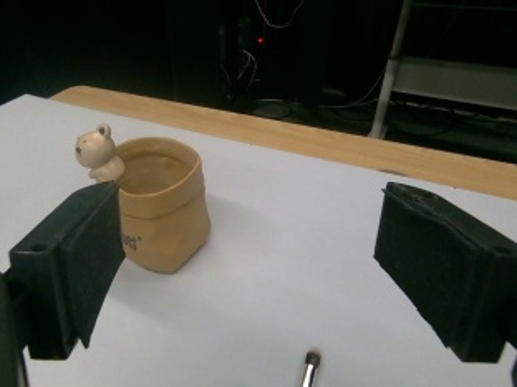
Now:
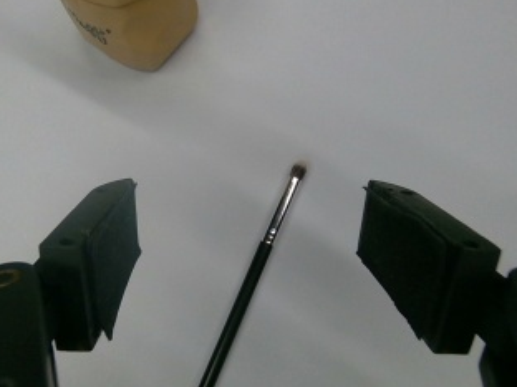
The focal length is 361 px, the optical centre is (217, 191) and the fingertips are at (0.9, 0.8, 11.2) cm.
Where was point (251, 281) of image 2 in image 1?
out of view
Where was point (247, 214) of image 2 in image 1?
out of view
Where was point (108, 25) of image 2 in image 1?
[140, 233]
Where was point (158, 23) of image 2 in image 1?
[180, 232]
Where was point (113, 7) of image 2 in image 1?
[147, 218]
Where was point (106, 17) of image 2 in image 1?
[140, 227]
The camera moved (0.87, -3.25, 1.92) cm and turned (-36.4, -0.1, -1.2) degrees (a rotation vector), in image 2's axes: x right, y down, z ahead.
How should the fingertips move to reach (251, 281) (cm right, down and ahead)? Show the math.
Match in image 1: out of view, so can't triangulate
Depth ~ 19.3 cm
Right of the camera = (x - centre x) * depth / focal length = (251 - 217) * 19.3 / 361 = 1.8 cm
Down from the camera = (y - centre y) * depth / focal length = (281 - 191) * 19.3 / 361 = 4.8 cm
Offset = (right, down, depth) - fingertips = (1.8, 4.8, 19.3) - (0.9, 0.8, 11.2) = (0.9, 4.0, 8.1) cm
Between the fingers? no
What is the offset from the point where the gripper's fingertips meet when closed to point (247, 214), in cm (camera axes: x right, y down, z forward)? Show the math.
Match in image 1: out of view, so can't triangulate
Depth ~ 20.4 cm
Right of the camera = (x - centre x) * depth / focal length = (247 - 217) * 20.4 / 361 = 1.7 cm
Down from the camera = (y - centre y) * depth / focal length = (214 - 191) * 20.4 / 361 = 1.3 cm
Offset = (right, down, depth) - fingertips = (1.7, 1.3, 20.4) - (0.9, 0.8, 11.2) = (0.8, 0.5, 9.2) cm
Between the fingers? no
